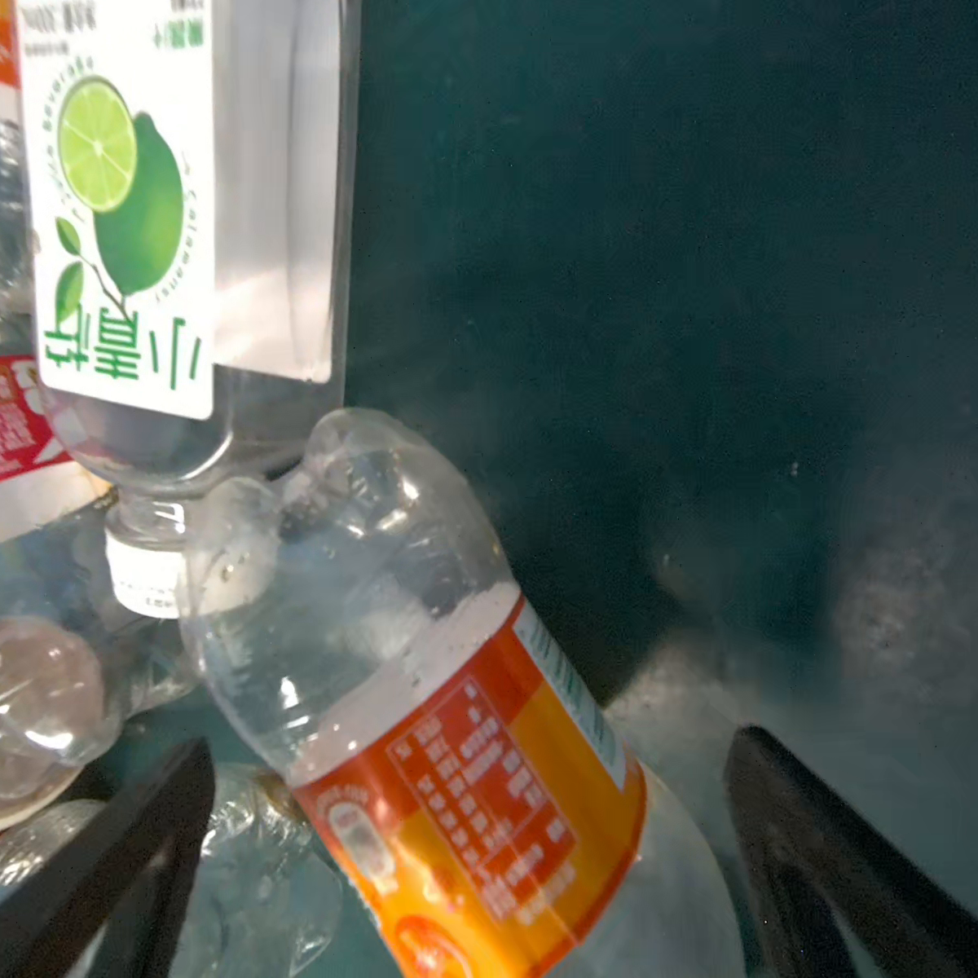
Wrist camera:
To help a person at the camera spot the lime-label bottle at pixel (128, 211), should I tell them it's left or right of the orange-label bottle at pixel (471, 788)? Left
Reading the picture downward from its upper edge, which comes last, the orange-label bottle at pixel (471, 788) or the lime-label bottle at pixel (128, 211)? The orange-label bottle
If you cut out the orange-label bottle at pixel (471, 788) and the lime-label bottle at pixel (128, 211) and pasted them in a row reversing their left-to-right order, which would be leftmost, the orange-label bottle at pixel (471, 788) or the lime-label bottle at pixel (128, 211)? The orange-label bottle
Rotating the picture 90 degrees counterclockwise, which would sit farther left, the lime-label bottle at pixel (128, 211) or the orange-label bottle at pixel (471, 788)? The lime-label bottle
